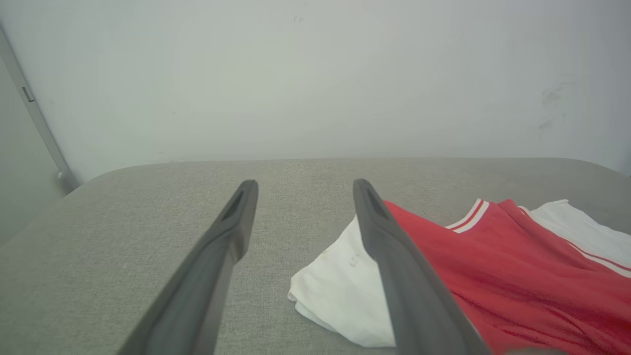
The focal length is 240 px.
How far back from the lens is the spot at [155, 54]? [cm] About 53.4 cm from the camera.
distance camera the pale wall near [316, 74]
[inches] It's 22.8 in away.
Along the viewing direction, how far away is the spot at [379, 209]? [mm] That's 85 mm.
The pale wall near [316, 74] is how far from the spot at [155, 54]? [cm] That's roughly 37.1 cm.
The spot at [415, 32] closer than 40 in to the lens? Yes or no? Yes.
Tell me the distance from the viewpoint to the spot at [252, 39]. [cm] Close to 53.6 cm.
